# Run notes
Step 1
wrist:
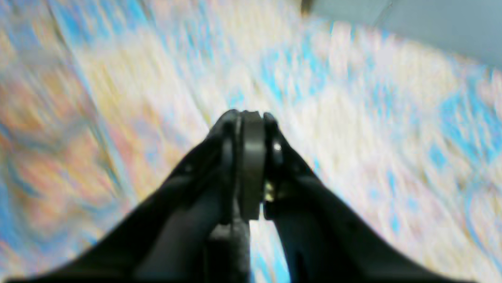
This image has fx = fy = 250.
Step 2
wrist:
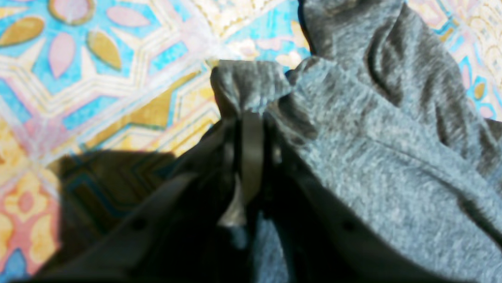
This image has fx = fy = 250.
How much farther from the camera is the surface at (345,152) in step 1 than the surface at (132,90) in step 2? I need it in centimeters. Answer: 17.5 cm
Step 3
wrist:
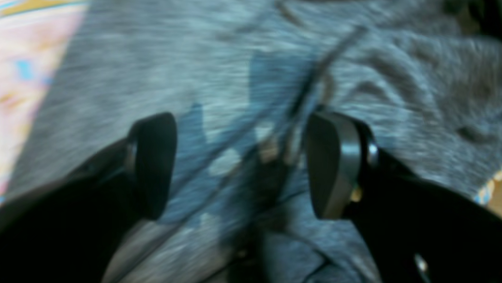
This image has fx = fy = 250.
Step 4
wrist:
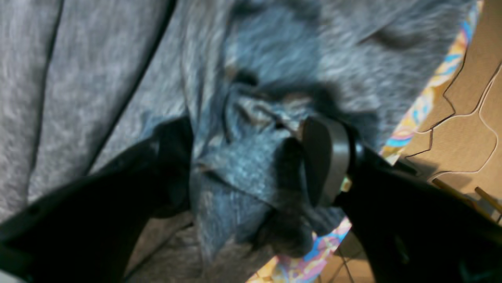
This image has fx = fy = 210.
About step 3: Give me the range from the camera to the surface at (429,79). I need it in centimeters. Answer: 16.6 cm
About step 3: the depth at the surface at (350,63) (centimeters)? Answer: 16.5 cm
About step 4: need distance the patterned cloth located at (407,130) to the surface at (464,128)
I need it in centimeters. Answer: 118.4 cm
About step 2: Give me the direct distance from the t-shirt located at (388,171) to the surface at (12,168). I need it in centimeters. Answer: 17.0 cm
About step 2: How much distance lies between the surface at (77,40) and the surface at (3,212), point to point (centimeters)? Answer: 7.2 cm
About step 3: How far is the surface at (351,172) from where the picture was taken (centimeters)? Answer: 7.9 cm
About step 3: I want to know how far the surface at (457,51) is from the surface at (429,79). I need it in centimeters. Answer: 2.6 cm
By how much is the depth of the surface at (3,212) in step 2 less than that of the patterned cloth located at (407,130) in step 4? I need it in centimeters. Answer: 6.5 cm
